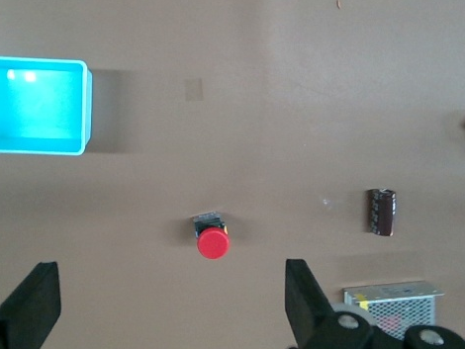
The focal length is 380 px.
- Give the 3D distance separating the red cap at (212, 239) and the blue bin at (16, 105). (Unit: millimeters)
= 306
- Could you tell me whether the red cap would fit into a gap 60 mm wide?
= yes
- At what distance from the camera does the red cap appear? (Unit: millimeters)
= 464
